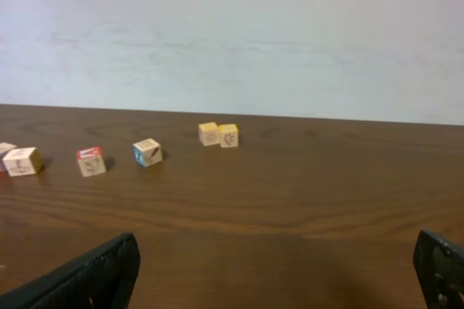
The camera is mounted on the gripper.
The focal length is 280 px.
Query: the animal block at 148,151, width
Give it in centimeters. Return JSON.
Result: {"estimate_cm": 4.1}
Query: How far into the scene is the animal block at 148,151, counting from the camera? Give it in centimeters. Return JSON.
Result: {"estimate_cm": 41.1}
